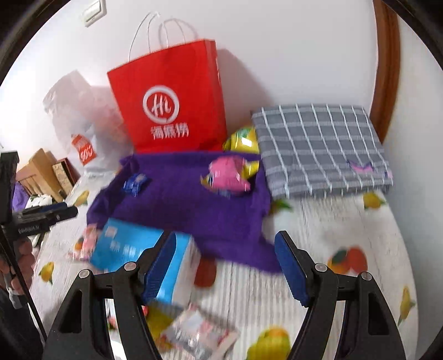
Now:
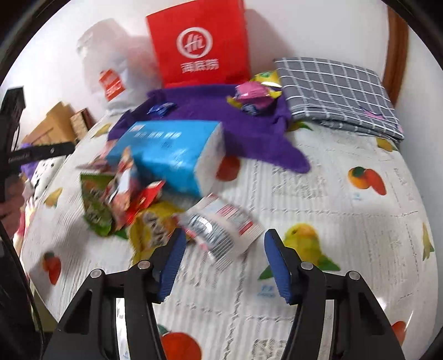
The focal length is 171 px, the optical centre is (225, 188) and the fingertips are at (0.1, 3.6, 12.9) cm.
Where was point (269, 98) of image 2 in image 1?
[245, 181]
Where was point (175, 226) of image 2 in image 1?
[164, 342]
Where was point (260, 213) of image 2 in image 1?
[236, 319]
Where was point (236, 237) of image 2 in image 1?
[215, 348]
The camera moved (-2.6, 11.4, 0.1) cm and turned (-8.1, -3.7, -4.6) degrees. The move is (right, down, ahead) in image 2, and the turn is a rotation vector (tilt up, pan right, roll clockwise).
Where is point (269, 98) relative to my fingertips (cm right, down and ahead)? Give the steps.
Match in image 1: (245, 181)
Lens distortion: too large to triangulate
Estimated depth ≈ 25.1 cm
Right of the camera ≈ 7.4 cm
Down from the camera ≈ -15.2 cm
From the fingertips = (right, down, depth) − fingertips = (7.4, -15.2, 25.1) − (0.1, 3.6, 12.9) = (7.3, -18.8, 12.2) cm
Between the fingers? no
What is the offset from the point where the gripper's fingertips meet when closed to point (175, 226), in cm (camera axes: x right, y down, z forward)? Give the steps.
Match in image 1: (164, 342)
Lens distortion: too large to triangulate
Estimated depth ≈ 15.3 cm
Right of the camera ≈ -4.7 cm
Down from the camera ≈ 3.6 cm
From the fingertips = (right, down, depth) − fingertips = (-4.7, 3.6, 15.3) − (0.1, 3.6, 12.9) = (-4.8, 0.0, 2.4) cm
Between the fingers? no
